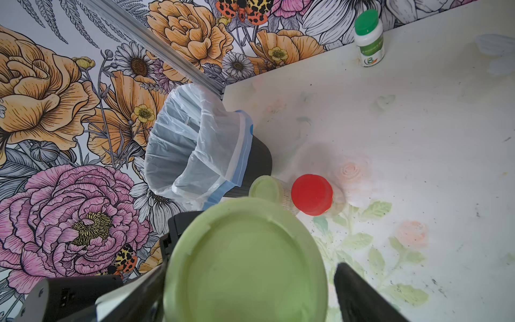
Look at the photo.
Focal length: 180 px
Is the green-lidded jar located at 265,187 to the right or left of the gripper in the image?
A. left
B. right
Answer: B.
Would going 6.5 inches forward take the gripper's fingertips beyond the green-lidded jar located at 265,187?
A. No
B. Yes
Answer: A.
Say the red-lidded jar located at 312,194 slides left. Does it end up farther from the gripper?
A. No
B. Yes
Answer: A.
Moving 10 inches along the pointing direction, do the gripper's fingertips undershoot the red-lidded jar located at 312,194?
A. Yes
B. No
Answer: B.
